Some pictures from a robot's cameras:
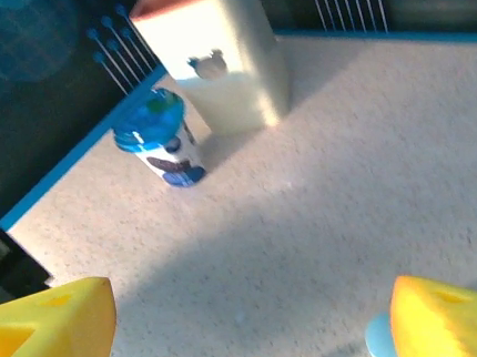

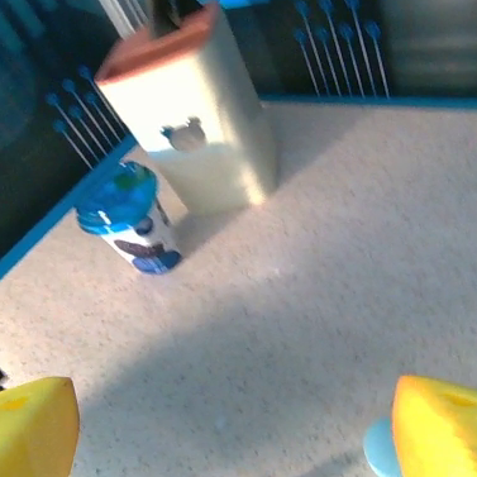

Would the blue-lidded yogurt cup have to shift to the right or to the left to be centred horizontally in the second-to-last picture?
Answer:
right
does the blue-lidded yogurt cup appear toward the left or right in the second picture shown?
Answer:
left
